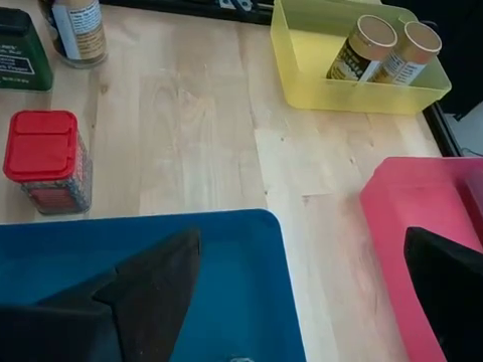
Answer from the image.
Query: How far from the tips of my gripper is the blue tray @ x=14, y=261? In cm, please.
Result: approx. 30.0 cm
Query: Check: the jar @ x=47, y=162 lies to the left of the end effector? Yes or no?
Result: yes
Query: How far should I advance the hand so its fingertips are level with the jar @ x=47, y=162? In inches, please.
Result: approx. 5.9 in
